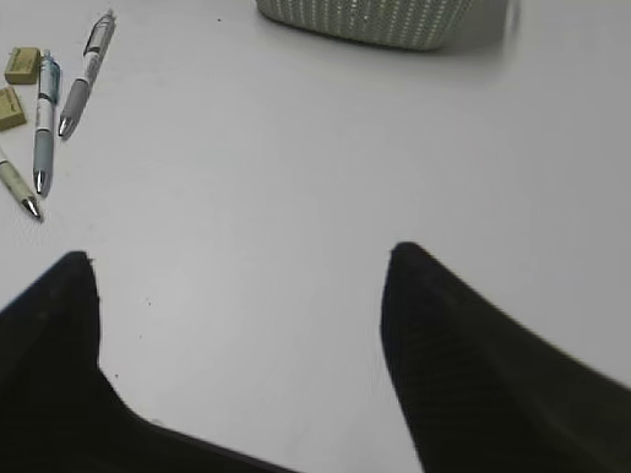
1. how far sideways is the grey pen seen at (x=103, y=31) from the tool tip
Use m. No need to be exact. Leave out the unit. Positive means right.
-0.11
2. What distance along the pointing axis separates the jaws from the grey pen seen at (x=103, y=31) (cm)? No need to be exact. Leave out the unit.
42
